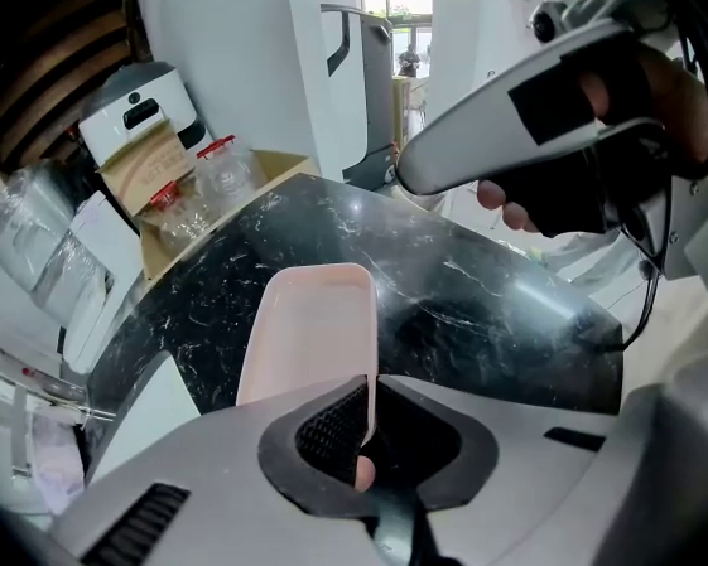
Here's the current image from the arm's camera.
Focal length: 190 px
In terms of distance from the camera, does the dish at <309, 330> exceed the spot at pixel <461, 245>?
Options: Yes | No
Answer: No
